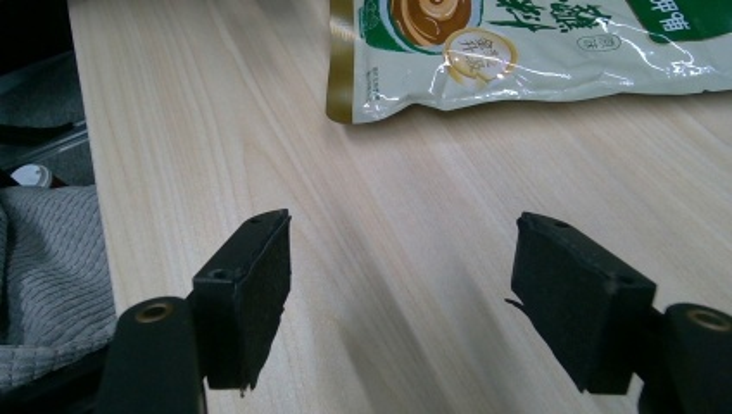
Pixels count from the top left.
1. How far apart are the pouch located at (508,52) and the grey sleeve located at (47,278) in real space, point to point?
11.7 inches.
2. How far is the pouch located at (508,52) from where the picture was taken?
6.2 inches.
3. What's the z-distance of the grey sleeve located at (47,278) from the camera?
9.4 inches.
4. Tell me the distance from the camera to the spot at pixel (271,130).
6.7 inches.
